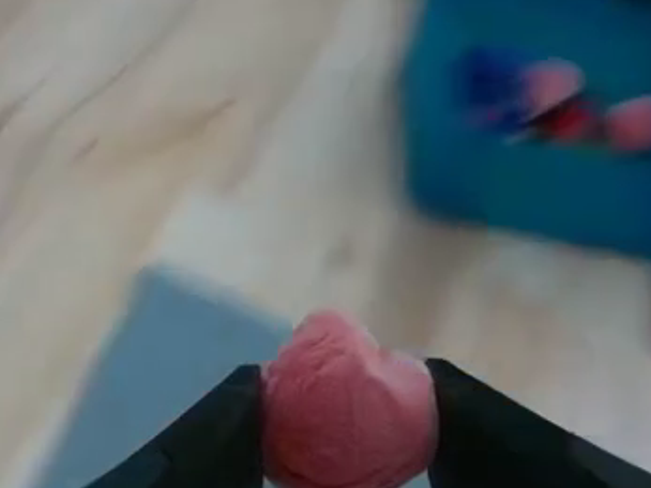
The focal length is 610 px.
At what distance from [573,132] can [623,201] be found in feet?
0.228

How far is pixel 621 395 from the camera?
0.284 m

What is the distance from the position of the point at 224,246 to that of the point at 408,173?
104mm

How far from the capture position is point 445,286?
0.284 meters

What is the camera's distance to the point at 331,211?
0.935ft

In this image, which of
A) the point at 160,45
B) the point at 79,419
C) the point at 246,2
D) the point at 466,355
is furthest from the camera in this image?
the point at 246,2

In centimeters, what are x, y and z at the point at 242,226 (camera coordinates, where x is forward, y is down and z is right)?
(26.3, -0.7, -3.6)

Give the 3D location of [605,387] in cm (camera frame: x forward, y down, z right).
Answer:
(28.3, 6.6, 12.8)

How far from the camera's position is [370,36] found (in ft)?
1.198

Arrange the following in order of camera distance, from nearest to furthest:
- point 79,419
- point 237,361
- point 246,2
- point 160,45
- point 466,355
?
point 79,419 → point 237,361 → point 466,355 → point 160,45 → point 246,2

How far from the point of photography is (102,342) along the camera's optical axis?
21.4 cm

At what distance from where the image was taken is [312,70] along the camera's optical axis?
0.333 metres

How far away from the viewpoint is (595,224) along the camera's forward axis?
0.309 meters

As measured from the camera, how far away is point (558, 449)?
0.072m

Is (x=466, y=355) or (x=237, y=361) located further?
(x=466, y=355)

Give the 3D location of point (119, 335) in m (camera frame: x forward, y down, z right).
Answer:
(0.218, 0.034, -0.076)

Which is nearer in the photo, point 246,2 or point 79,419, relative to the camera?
point 79,419

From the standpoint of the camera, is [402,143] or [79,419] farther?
[402,143]

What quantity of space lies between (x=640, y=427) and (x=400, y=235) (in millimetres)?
138

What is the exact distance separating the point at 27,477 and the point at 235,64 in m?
0.218

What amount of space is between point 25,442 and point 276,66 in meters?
0.221

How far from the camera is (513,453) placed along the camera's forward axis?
0.071m

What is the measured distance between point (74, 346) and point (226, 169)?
10.6 cm
